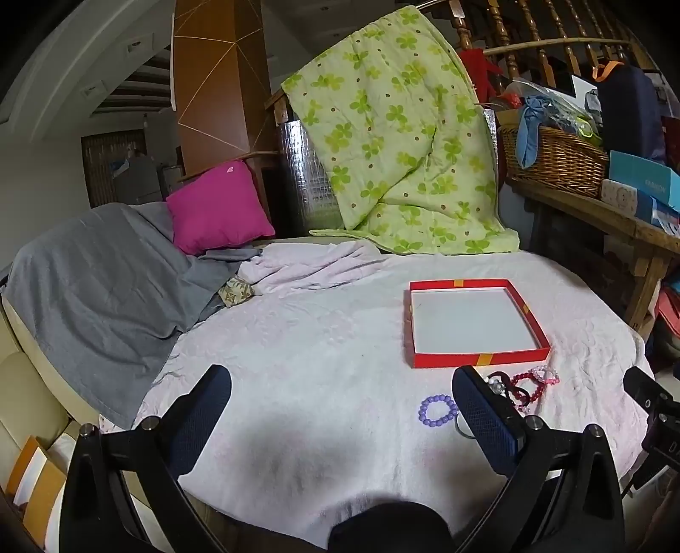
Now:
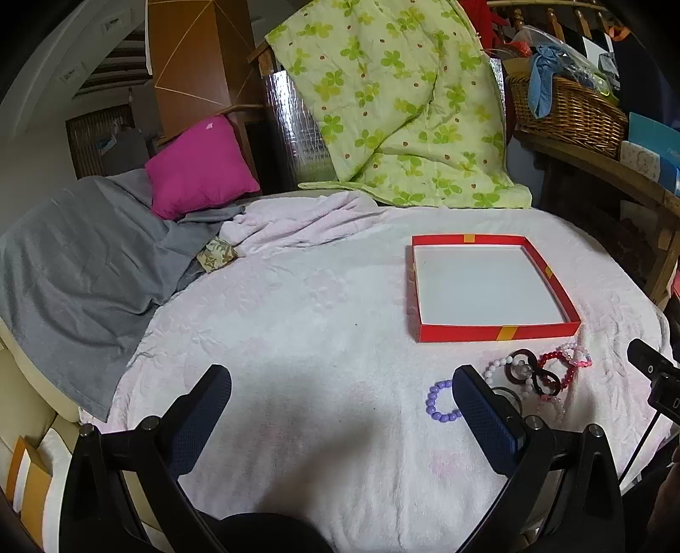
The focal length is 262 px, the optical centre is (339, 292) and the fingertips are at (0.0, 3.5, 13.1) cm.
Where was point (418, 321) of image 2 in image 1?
[413, 351]
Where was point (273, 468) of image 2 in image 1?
[296, 465]
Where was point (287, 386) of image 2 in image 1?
[307, 403]
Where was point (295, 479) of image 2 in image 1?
[315, 474]
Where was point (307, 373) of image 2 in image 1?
[323, 393]
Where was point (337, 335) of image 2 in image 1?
[347, 364]
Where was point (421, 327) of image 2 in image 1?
[415, 356]
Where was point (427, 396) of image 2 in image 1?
[419, 408]
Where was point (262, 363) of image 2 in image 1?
[285, 385]
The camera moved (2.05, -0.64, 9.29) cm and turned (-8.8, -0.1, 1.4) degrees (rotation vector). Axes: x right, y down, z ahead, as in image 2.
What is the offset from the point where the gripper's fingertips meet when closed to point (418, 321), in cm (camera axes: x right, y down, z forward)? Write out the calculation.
Same point in image 1: (413, 351)
Lens distortion: too large to triangulate
Depth ≈ 36.0 cm
Right of the camera ≈ 11.3 cm
Down from the camera ≈ 4.2 cm
From the fingertips = (right, down, depth) - fingertips = (11.3, 4.2, 36.0) - (0.0, 3.5, 13.1) = (11.3, 0.7, 22.9) cm
Would the fingertips close on that exact spot? no
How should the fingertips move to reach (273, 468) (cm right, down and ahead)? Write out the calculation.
Same point in image 1: (296, 465)
Lens distortion: large, but it mostly cancels out here
With the camera's turn undone = (296, 465) rotated by (8.8, 0.1, -1.4) degrees = (303, 413)
Shift in y = 413 - 468 = -55 px
Pixels from centre = 413 - 292 = 121 px
Depth = (focal length · move down - pixels from centre · move ahead) / shift = (262 · (-0.64) - 121 · 9.29) / (-55) = (-167.68 - 1124.09) / (-55) = -1291.77 / (-55) = 23.5 cm
Right of the camera ≈ -7.3 cm
Down from the camera ≈ 19.5 cm
From the fingertips = (right, down, depth) - fingertips = (-7.3, 19.5, 23.5) - (0.0, 3.5, 13.1) = (-7.3, 16.0, 10.4) cm
Would the fingertips close on that exact spot? no
